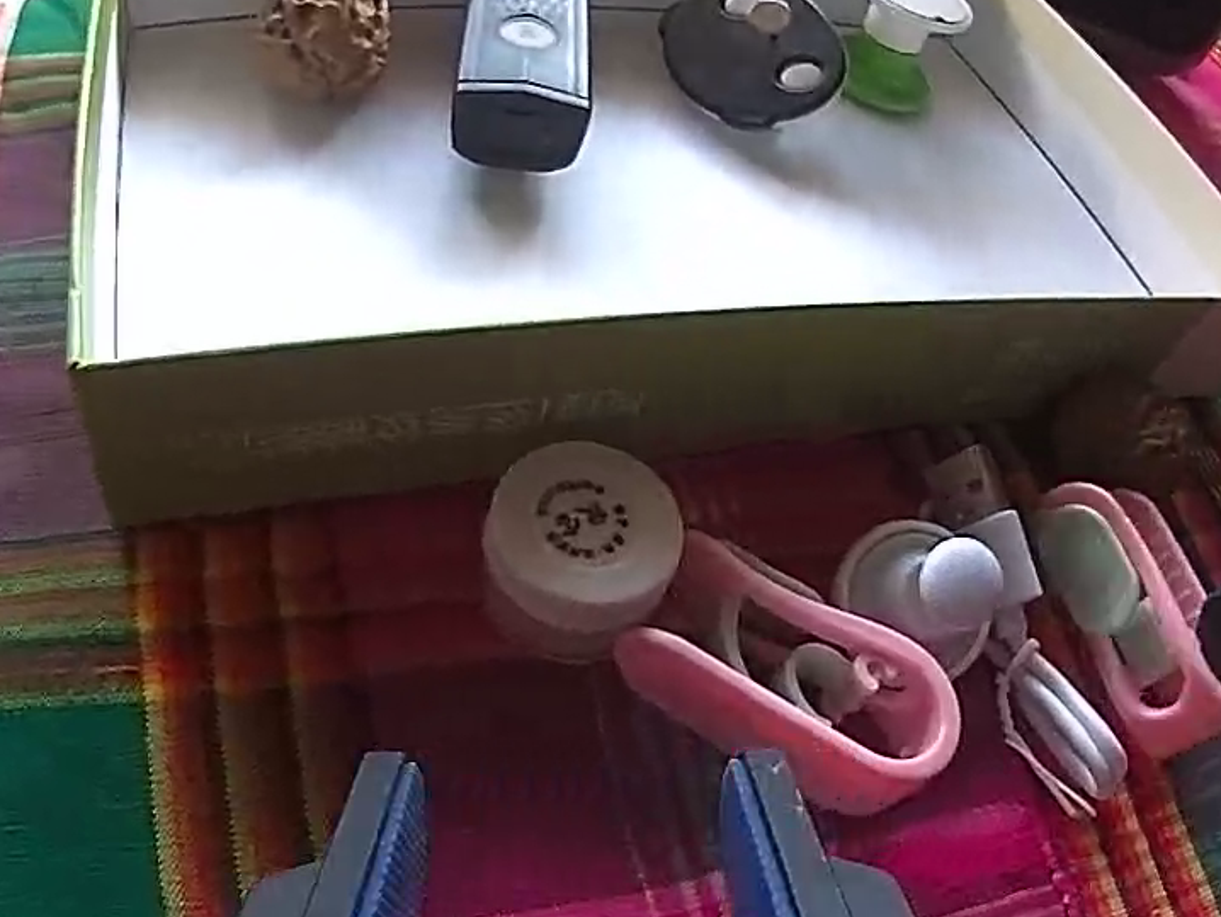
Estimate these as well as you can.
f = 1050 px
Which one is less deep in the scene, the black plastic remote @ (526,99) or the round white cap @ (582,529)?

The round white cap, it seems.

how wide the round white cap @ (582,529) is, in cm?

Something like 2.6 cm.

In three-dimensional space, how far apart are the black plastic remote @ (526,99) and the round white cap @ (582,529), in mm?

Close to 96 mm.

